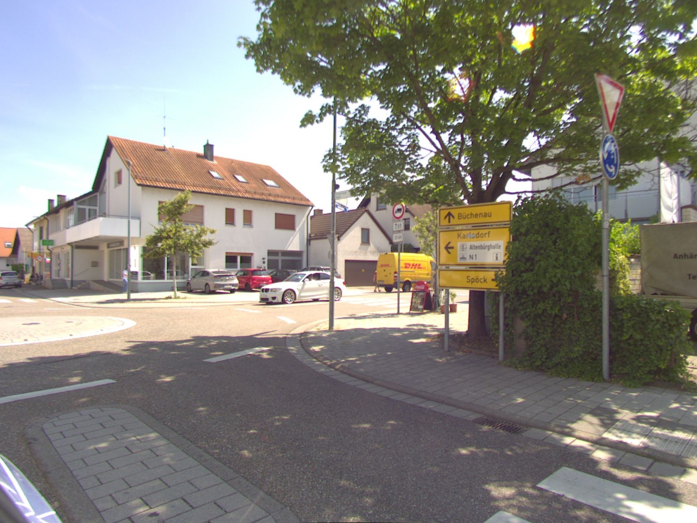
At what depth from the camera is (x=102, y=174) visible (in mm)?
34422

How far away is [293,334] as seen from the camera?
35.5ft

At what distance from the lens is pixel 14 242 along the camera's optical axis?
259ft

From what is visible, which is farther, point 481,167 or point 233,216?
point 233,216

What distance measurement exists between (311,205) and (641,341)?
31.5m

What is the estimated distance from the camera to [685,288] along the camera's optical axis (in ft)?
28.0

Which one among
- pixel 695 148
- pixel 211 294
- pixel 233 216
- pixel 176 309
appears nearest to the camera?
pixel 695 148

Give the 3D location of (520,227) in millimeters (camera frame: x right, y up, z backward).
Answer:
(2571, 500, -6455)

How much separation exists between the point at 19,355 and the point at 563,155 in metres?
10.4

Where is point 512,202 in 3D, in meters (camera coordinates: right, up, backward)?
(2.61, 0.91, -6.88)

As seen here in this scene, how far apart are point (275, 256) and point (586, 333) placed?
29.6 m

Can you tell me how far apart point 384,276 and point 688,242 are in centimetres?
2117

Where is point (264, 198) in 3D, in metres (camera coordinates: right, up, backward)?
(-6.44, 4.73, -33.46)

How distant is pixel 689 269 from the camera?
335 inches

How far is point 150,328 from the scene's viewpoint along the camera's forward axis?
37.2ft

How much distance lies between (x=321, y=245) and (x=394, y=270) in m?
8.42

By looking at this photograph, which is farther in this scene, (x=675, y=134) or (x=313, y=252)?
(x=313, y=252)

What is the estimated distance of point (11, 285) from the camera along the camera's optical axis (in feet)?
128

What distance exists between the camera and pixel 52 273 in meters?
41.4

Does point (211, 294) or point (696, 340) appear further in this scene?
point (211, 294)

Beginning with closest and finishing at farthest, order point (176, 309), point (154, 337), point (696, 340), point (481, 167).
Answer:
point (696, 340), point (154, 337), point (481, 167), point (176, 309)

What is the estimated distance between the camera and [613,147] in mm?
5852

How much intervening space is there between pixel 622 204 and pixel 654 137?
14649 mm
